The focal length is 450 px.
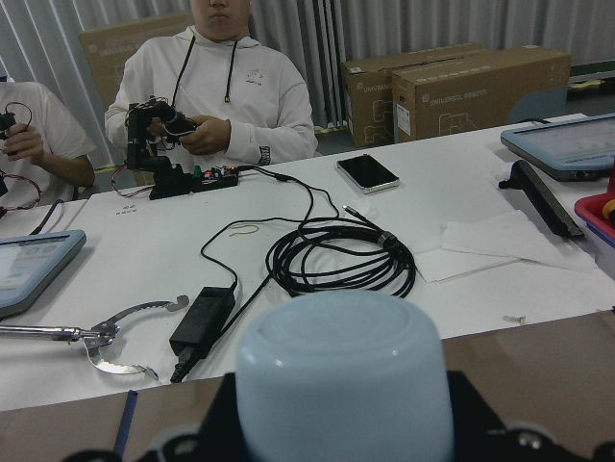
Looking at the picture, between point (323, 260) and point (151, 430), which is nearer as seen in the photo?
point (151, 430)

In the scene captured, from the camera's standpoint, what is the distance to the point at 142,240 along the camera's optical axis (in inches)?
33.20

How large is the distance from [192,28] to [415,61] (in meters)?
1.907

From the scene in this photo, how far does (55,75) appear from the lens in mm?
2926

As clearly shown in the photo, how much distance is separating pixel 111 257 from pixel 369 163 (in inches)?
21.63

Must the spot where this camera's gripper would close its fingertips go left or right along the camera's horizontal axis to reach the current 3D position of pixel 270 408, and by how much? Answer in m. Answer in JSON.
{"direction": "left", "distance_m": 0.021}

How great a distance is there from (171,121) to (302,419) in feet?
3.530

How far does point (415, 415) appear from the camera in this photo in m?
0.109

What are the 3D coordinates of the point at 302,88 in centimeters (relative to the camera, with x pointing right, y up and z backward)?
(-2.2, 43.6, -136.4)

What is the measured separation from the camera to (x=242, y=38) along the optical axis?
1.316 meters

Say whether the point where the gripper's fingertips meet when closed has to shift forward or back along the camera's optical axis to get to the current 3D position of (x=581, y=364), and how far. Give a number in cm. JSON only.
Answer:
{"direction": "forward", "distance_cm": 23.5}

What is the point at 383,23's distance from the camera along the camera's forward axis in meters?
3.041

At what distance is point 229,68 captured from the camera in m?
1.273

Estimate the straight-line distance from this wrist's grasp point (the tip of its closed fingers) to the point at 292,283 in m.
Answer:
0.496

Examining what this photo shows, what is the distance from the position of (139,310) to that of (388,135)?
2.550 m

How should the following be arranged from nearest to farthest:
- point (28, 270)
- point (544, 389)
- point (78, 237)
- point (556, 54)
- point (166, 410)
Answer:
point (544, 389), point (166, 410), point (28, 270), point (78, 237), point (556, 54)

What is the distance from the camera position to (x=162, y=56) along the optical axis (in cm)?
129.5

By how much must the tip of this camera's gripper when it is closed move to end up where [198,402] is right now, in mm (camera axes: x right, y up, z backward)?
(-115, -102, -256)

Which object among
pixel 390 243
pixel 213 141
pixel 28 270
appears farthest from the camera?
pixel 213 141

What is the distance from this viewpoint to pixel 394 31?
3.069m

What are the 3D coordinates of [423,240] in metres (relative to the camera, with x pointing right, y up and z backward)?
(0.182, -0.015, -0.714)

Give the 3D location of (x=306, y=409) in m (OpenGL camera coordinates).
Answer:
(-0.001, -0.042, -0.104)

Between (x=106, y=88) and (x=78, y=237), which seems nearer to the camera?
(x=78, y=237)

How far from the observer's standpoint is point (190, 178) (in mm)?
1016

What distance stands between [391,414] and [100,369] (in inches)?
21.55

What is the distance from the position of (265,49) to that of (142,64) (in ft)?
1.188
